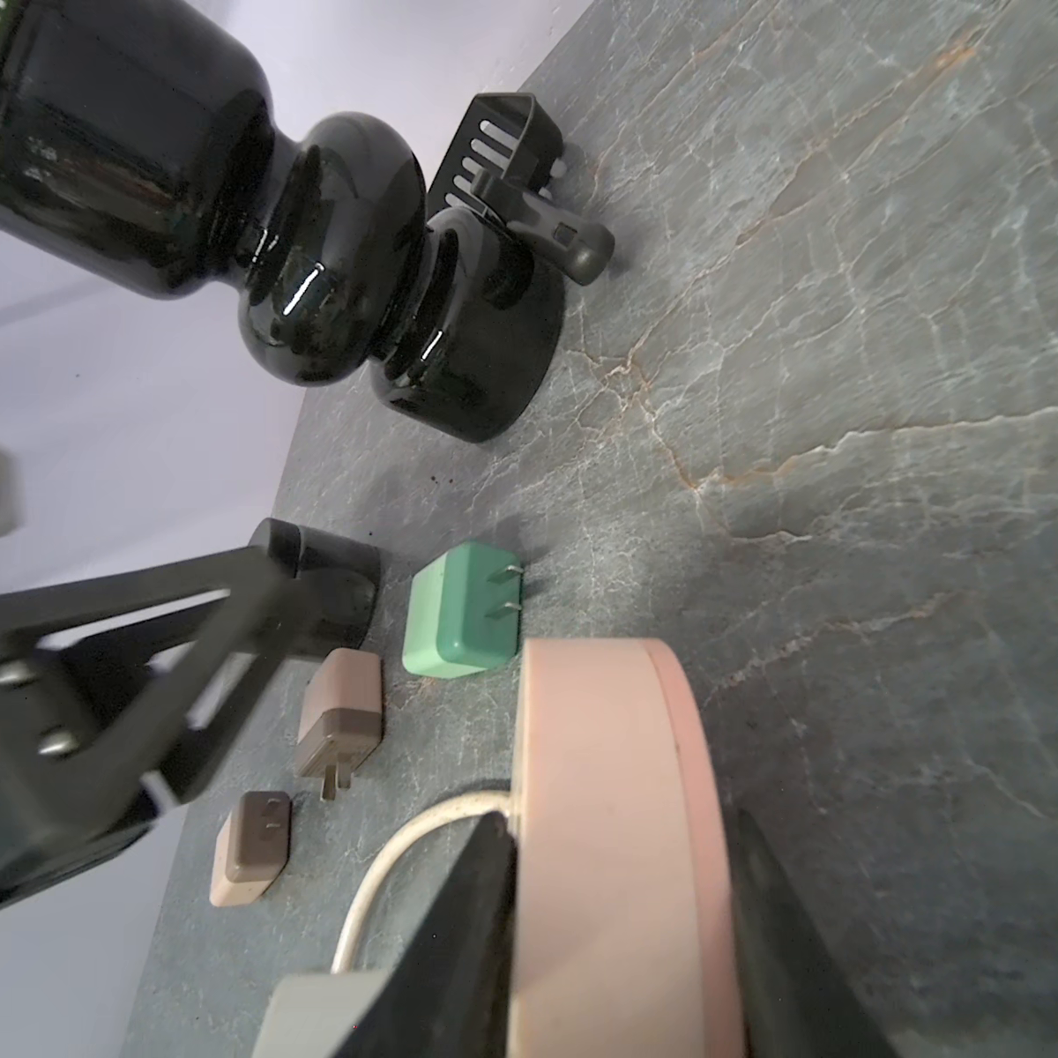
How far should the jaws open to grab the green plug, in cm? 4.5 centimetres.
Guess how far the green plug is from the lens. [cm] 21.5 centimetres.
